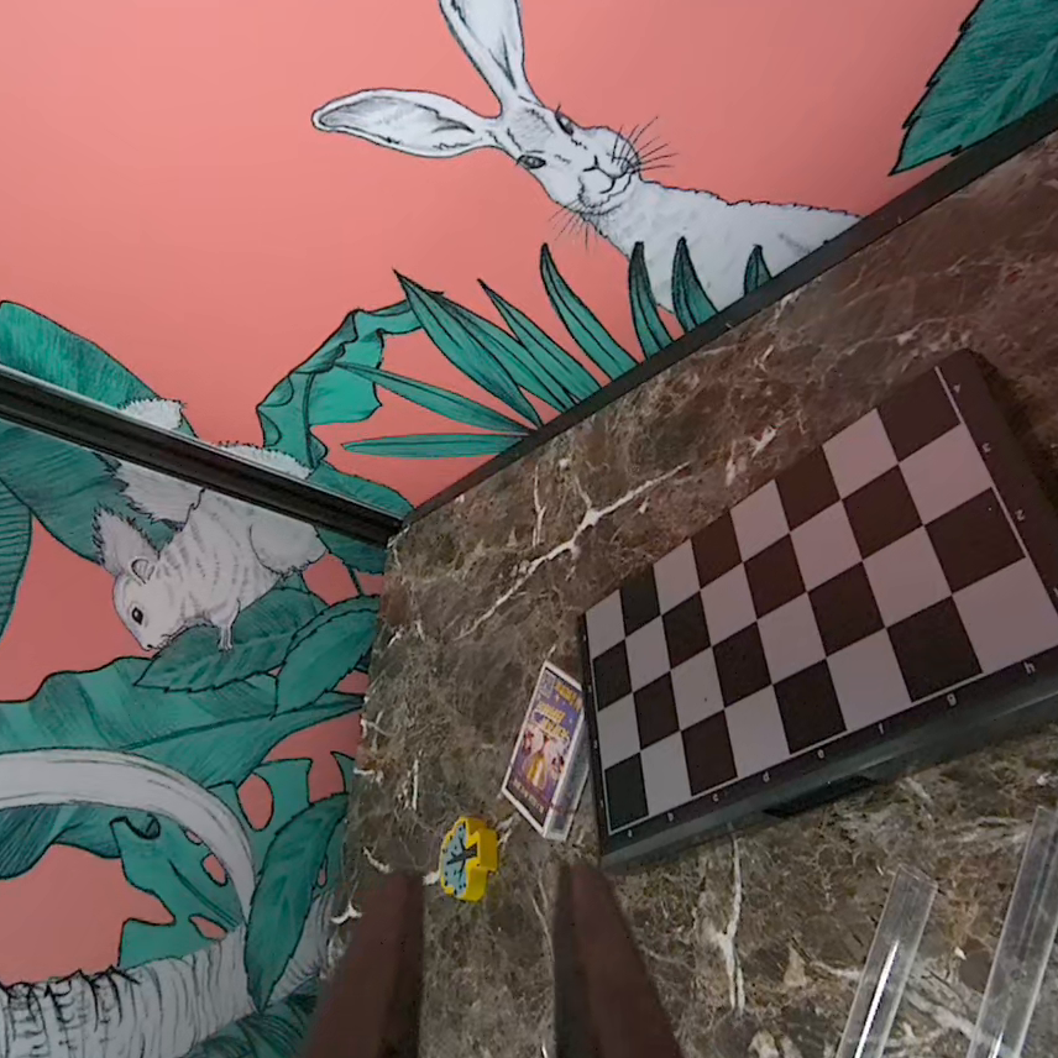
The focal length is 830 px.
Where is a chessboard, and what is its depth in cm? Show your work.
Location: (879, 622)
Edges: (746, 497), (878, 779)
Size in pixels = sqrt((878 - 746)**2 + (779 - 497)**2) = 311 px
Physical size ~ 14.3 cm
Distance = focal length * physical size / size in pixels = 830 * 14.3 / 311 = 38.2 cm
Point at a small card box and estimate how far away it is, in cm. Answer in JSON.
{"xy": [549, 755], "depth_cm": 54.4}
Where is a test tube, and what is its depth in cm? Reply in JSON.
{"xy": [911, 890], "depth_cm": 34.4}
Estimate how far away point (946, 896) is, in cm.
33.3
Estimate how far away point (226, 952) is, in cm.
74.4
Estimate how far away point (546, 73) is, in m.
0.470
